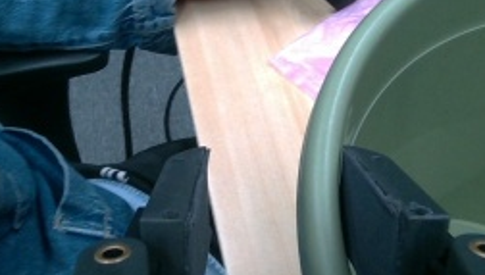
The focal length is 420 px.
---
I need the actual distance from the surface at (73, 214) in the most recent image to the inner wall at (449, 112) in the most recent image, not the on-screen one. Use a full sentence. The inner wall at (449, 112) in the most recent image lies at a distance from the surface at (73, 214) in the most recent image of about 21.6 cm.
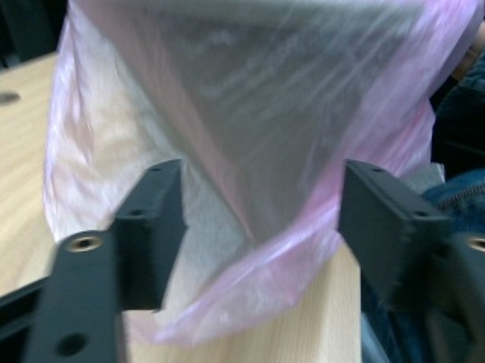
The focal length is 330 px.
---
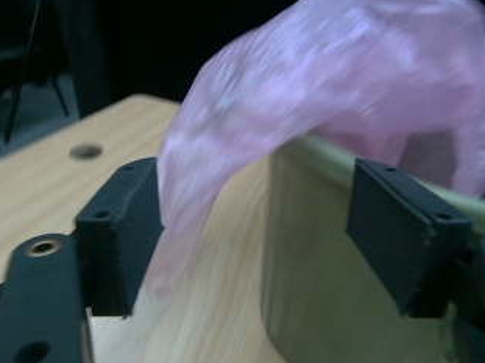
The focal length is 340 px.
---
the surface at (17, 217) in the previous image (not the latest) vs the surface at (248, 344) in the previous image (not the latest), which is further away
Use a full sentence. As for the surface at (17, 217) in the previous image (not the latest) and the surface at (248, 344) in the previous image (not the latest), the farther away is the surface at (17, 217) in the previous image (not the latest).
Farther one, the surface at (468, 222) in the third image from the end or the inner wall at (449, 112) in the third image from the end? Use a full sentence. Between the surface at (468, 222) in the third image from the end and the inner wall at (449, 112) in the third image from the end, the one lying at greater depth is the surface at (468, 222) in the third image from the end.
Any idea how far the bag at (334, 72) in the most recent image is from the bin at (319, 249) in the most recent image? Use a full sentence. The actual distance between the bag at (334, 72) in the most recent image and the bin at (319, 249) in the most recent image is close to 9.3 cm.
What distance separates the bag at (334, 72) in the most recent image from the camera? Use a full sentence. The distance from the camera to the bag at (334, 72) in the most recent image comes out to 15.3 cm.
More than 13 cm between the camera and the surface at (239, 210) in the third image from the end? yes
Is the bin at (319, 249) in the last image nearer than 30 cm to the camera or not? yes
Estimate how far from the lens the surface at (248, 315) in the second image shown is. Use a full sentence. From the lens, the surface at (248, 315) in the second image shown is about 22.5 cm away.
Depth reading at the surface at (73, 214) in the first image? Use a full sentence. Relative to the camera, the surface at (73, 214) in the first image sits at a depth of 25.4 cm.
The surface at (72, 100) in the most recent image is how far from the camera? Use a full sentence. The z-distance from the camera to the surface at (72, 100) in the most recent image is 220.9 cm.
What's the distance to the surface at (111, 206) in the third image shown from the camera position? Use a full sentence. From the lens, the surface at (111, 206) in the third image shown is about 7.6 cm away.
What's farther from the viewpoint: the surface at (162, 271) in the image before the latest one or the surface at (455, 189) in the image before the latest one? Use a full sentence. Of the surface at (162, 271) in the image before the latest one and the surface at (455, 189) in the image before the latest one, the more distant from the viewpoint is the surface at (455, 189) in the image before the latest one.
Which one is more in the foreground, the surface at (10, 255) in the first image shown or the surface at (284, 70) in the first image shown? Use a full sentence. Between the surface at (10, 255) in the first image shown and the surface at (284, 70) in the first image shown, the one closer to the camera is the surface at (10, 255) in the first image shown.
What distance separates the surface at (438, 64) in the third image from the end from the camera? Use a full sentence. The camera sees the surface at (438, 64) in the third image from the end at a depth of 17.6 cm.
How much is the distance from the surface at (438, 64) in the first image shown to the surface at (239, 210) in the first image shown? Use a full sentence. From the surface at (438, 64) in the first image shown to the surface at (239, 210) in the first image shown it is 18.0 cm.
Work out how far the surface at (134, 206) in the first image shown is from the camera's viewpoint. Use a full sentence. Measured from the camera, the surface at (134, 206) in the first image shown is 37.9 cm away.
